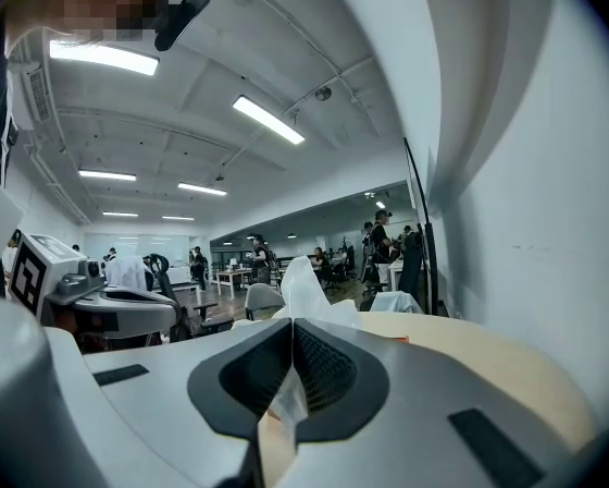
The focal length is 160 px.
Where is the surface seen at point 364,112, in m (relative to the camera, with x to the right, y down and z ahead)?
(1.017, -2.140, 2.166)

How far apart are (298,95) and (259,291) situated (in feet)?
8.74

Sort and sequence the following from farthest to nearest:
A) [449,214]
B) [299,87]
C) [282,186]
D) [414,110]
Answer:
1. [282,186]
2. [299,87]
3. [449,214]
4. [414,110]

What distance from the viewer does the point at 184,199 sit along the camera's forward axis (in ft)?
17.59

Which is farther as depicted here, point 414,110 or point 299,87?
point 299,87

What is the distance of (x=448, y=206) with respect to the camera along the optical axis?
129.3cm

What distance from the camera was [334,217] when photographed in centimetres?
541.7

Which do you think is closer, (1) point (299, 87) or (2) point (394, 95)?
(2) point (394, 95)

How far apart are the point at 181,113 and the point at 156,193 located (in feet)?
14.12

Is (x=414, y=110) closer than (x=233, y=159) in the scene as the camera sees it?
Yes

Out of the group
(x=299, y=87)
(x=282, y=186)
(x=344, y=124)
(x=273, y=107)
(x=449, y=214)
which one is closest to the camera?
(x=449, y=214)

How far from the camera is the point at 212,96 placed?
5.594ft

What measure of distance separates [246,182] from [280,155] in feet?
6.16

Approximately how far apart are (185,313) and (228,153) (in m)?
3.65

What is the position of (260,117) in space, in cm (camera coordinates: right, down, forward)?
(-56.2, -164.1, 174.5)

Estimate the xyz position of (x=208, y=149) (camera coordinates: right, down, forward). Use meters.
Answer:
(-2.209, -2.153, 3.092)

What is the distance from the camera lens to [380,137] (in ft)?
9.04

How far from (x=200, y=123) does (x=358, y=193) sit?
128.87 inches

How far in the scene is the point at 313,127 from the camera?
267.2 cm

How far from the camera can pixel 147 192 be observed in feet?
14.12

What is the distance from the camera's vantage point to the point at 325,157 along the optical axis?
3507 mm

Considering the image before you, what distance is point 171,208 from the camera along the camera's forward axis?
5.12 metres

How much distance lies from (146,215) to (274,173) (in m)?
5.12
